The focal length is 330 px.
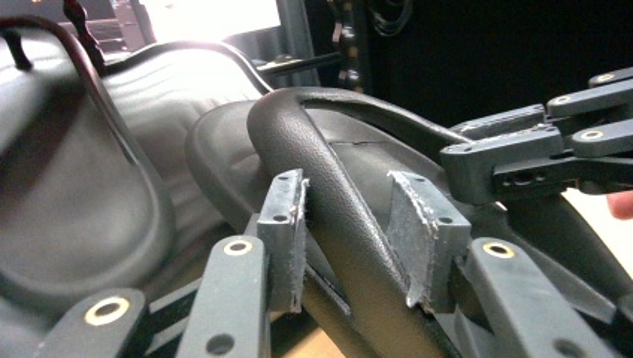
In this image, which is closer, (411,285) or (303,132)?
(411,285)

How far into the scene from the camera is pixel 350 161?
6.53 inches

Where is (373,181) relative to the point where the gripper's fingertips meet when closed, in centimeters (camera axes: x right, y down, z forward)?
(1.8, -0.7, 4.4)

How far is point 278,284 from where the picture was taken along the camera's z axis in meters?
0.077

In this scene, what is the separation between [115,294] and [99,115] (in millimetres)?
205

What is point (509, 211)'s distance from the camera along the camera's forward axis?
0.388 feet

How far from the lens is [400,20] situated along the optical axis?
1311mm

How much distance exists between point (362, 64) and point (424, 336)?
1458 millimetres

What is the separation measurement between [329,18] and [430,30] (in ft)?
1.398

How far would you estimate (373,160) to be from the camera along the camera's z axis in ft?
0.535

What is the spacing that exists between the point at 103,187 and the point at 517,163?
208 mm

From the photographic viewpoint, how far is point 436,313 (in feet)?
0.267

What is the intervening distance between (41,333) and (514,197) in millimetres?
209

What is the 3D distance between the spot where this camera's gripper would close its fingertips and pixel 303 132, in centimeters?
3.0

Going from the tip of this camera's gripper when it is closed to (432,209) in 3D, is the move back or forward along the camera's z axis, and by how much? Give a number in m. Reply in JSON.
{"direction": "back", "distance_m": 0.035}

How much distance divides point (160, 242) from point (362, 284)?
127mm

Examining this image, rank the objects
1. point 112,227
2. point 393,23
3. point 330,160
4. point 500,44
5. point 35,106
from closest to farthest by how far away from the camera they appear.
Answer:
point 330,160 → point 112,227 → point 35,106 → point 500,44 → point 393,23

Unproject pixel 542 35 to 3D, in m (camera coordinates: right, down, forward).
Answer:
(0.703, -0.450, 1.000)

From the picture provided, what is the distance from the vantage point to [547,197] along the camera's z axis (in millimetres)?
106

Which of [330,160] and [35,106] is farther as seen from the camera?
[35,106]

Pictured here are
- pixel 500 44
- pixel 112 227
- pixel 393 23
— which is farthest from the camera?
pixel 393 23

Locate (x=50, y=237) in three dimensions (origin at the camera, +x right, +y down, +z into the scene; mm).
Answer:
(-138, 30, 167)

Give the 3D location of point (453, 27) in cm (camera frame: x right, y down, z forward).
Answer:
(50.2, -56.0, 118.7)

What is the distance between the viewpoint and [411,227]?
0.278 feet

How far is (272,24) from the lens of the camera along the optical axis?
5.491ft

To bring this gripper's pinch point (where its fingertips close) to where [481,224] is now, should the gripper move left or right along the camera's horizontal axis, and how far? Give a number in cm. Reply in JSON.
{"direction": "right", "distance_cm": 5.4}

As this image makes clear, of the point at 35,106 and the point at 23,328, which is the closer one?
the point at 23,328
